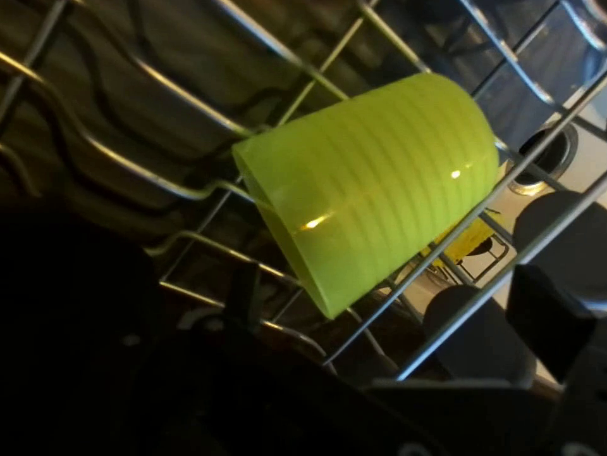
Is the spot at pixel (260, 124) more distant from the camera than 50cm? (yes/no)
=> no
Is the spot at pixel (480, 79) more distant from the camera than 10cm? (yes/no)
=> yes
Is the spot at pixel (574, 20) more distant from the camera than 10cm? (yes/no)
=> yes
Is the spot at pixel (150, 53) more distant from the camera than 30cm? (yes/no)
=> no
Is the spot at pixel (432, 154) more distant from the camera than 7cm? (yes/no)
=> yes
